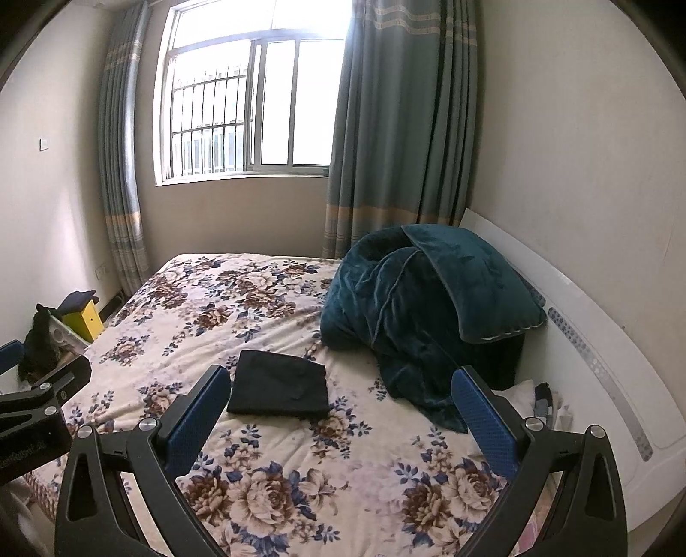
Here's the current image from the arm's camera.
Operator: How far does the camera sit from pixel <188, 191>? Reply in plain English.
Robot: Roughly 150 centimetres from the viewpoint.
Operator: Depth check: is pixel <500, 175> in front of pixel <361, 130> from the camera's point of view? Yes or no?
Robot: yes
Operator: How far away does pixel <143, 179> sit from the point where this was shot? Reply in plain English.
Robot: I'd say 140 centimetres.
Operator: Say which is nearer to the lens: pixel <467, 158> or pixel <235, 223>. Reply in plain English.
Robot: Going with pixel <467, 158>.
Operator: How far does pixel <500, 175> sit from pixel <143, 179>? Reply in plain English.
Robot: It's about 231 centimetres.
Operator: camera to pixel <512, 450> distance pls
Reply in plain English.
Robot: Somewhere near 6 centimetres.
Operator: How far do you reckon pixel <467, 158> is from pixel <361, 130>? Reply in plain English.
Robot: Best guess: 67 centimetres.
